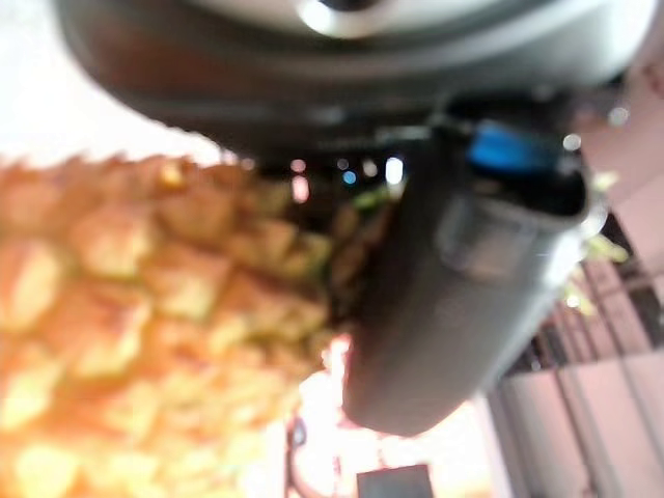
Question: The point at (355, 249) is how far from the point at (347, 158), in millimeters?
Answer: ~21 millimeters.

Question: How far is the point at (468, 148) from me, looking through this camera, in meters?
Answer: ~0.052 meters.

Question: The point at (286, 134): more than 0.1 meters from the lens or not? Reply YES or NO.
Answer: NO.

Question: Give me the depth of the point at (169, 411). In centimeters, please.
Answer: ~7.0 centimeters.

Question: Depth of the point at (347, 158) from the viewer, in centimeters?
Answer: ~7.0 centimeters.

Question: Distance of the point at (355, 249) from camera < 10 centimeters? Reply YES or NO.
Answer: YES.

